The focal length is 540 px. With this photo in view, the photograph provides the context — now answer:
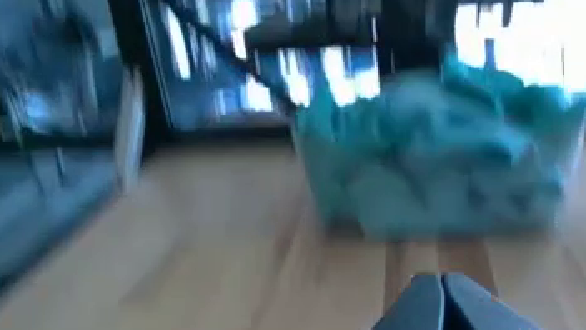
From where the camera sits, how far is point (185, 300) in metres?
0.444

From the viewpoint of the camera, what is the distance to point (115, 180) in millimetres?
708

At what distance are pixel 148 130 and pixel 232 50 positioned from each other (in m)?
0.162

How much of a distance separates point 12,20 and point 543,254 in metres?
0.794

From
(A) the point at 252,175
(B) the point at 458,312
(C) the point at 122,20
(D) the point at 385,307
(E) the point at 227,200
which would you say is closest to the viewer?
(B) the point at 458,312

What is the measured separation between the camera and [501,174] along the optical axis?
428 mm

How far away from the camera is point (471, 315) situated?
0.078m

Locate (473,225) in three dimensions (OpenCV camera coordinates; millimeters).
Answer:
(161, 54, 462)

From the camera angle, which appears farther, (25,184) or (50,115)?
(50,115)

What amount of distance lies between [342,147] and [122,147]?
1.200 ft

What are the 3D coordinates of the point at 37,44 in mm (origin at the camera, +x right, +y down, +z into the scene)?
(-366, -174, 883)

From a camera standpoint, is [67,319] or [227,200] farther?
[227,200]

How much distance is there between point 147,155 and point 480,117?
0.492 metres

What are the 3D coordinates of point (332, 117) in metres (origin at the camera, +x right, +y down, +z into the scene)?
(0.035, -0.040, 0.468)

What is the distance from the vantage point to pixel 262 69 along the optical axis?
2.401ft

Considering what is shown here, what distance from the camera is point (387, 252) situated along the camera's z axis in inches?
18.39

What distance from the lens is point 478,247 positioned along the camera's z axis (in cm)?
45.0

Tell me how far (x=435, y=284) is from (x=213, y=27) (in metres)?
0.693

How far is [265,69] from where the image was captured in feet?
2.401

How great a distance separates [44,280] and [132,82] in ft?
1.053

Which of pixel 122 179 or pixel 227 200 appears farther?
pixel 122 179

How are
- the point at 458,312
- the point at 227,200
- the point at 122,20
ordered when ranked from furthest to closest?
the point at 122,20 → the point at 227,200 → the point at 458,312

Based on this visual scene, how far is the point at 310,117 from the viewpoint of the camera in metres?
0.463
